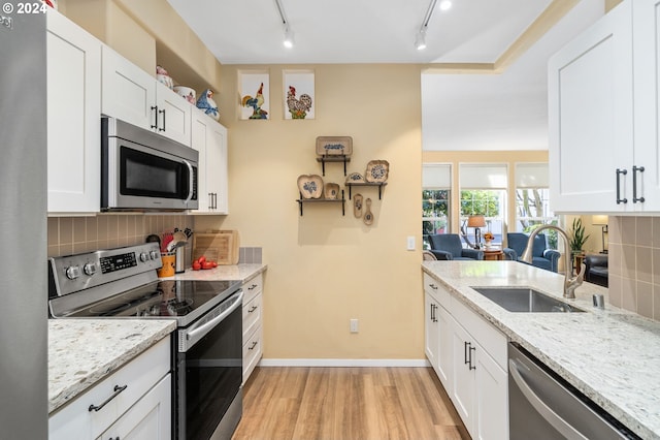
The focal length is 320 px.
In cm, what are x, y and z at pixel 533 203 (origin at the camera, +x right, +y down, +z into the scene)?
(480, -38, 764)

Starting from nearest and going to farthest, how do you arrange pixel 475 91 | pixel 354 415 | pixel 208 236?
pixel 354 415 → pixel 208 236 → pixel 475 91

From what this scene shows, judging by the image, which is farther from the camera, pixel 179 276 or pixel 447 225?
pixel 447 225

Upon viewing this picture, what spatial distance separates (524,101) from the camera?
398cm

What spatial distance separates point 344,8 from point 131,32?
130 cm

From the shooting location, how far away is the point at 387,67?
2938mm

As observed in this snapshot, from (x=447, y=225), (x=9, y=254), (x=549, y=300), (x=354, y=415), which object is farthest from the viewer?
(x=447, y=225)

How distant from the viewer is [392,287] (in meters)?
2.94

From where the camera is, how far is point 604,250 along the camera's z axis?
21.6 feet

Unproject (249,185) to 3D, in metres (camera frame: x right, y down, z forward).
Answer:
(-0.74, -0.32, 2.98)

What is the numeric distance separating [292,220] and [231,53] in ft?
4.99

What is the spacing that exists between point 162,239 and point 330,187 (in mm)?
1410

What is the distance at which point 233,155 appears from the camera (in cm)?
298

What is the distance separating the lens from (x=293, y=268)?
2967mm

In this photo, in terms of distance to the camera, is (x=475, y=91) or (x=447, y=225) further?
(x=447, y=225)

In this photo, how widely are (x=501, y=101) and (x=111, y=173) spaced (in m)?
4.17

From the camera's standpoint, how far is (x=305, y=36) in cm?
250

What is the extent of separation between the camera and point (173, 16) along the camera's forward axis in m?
2.15

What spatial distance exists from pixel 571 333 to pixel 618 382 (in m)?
0.39

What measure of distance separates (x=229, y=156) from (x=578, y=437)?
2887 millimetres

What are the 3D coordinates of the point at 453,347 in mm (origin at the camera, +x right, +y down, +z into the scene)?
(800, 826, 2104)

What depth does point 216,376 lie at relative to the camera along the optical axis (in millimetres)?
1766
